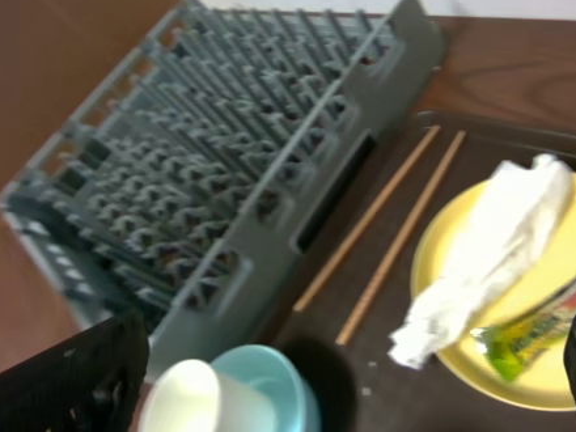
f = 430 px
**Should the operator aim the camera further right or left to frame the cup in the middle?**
Left

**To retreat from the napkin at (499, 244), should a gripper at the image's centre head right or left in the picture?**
Left

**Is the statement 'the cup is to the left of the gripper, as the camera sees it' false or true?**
True

